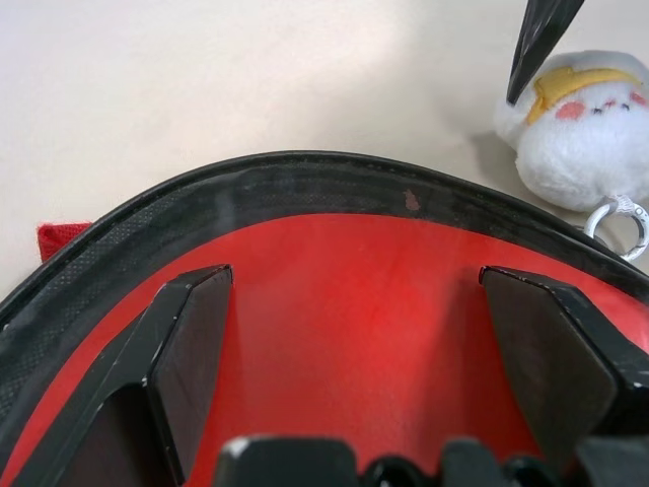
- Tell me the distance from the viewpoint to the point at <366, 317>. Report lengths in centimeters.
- Roughly 10.3 centimeters.
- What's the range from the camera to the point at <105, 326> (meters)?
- Roughly 0.101 meters.
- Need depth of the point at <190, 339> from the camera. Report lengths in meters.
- Roughly 0.072 meters.
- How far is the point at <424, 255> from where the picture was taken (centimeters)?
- Roughly 11.4 centimeters.
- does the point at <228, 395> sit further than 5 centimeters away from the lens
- Yes.
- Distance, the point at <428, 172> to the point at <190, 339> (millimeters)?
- Roughly 88 millimeters.
